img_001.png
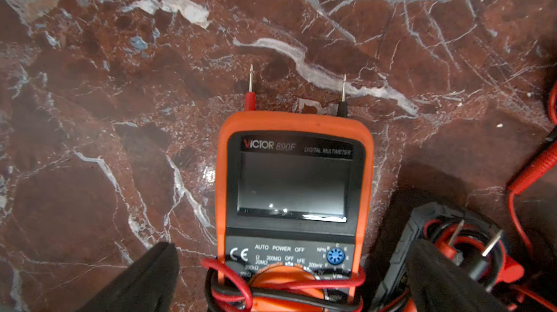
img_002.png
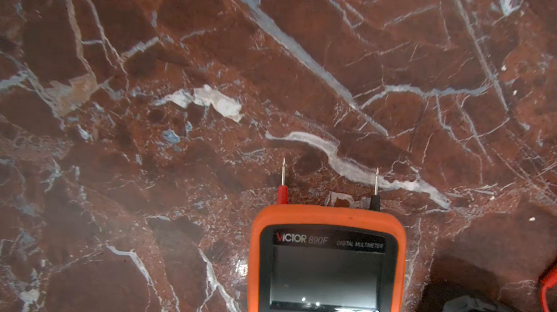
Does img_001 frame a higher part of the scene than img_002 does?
No
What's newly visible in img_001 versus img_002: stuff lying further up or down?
Down
